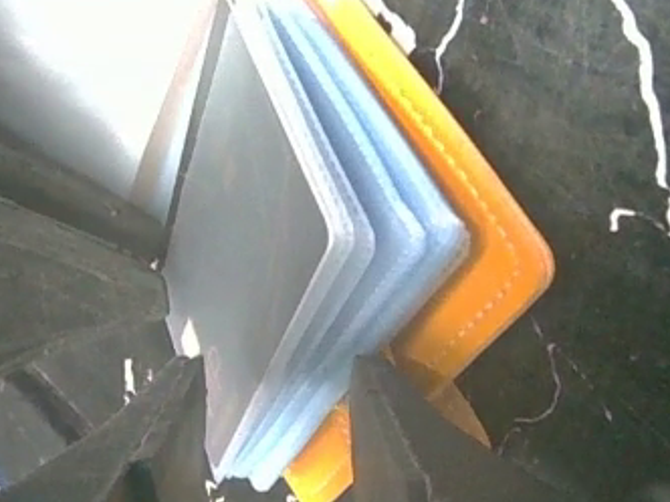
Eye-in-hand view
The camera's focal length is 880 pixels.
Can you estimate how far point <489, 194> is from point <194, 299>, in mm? Straight line: 75 millimetres.
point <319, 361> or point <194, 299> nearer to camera Point <319, 361> sits closer.
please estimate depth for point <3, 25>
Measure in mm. The depth is 170 millimetres.
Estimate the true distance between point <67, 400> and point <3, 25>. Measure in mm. Around 165 millimetres.
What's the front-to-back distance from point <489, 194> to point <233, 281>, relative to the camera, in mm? Something like 29 millimetres.
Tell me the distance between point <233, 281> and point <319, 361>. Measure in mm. Straight line: 26 millimetres.
